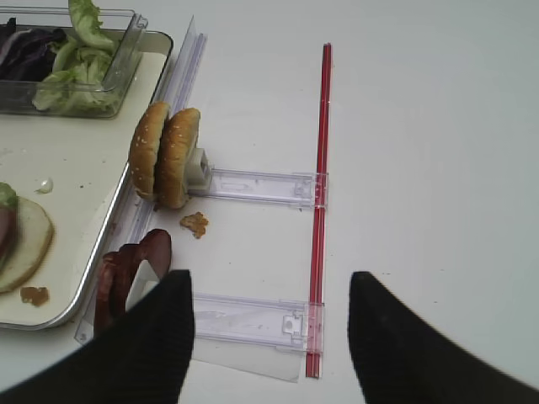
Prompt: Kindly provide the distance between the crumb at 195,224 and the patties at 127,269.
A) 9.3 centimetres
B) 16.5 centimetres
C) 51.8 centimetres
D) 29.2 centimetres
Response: A

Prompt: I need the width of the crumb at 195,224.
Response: 2.5 centimetres

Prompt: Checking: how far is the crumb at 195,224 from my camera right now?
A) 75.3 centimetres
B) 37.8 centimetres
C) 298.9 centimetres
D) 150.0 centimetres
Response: B

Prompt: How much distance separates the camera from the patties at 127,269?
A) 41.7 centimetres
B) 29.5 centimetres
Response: B

